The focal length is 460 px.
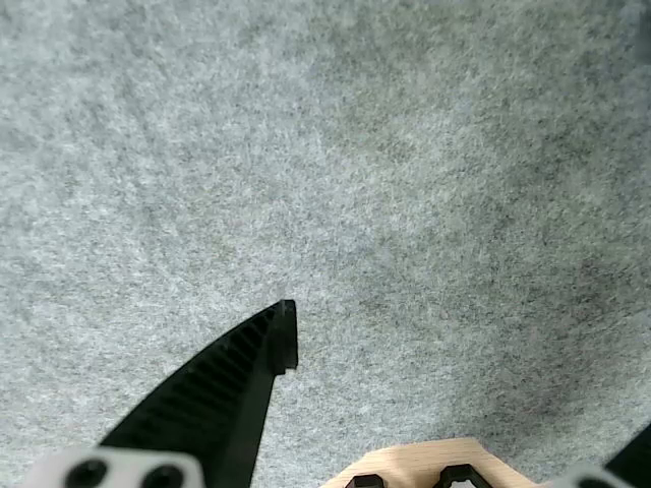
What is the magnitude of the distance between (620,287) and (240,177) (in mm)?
164

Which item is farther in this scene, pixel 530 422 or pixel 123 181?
pixel 530 422

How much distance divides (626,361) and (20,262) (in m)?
0.266

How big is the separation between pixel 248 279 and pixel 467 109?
10.0cm

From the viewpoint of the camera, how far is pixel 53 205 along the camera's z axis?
0.160 meters

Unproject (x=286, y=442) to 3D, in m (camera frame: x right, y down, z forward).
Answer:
(-0.014, 0.105, 0.240)

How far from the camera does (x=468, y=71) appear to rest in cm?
14.3

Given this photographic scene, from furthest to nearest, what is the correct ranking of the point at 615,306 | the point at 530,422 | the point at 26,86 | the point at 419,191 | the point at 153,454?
the point at 530,422, the point at 615,306, the point at 419,191, the point at 26,86, the point at 153,454

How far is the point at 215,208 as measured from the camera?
6.45 inches

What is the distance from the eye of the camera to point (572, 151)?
160 mm

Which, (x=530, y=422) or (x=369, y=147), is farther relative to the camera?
(x=530, y=422)

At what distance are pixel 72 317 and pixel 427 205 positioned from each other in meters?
0.147

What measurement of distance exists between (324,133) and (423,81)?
0.113ft

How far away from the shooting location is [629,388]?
0.231 meters

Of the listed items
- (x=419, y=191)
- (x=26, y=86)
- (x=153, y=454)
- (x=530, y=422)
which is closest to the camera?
(x=153, y=454)

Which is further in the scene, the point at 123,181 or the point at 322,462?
the point at 322,462

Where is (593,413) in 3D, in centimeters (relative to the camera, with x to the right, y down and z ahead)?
(14.5, 8.9, 23.9)

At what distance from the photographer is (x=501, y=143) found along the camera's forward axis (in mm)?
157

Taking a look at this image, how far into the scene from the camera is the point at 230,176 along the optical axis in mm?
158

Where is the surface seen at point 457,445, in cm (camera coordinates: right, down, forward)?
(7.7, 11.0, 24.8)

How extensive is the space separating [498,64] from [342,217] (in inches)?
2.76

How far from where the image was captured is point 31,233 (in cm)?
16.6

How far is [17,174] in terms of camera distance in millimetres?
154
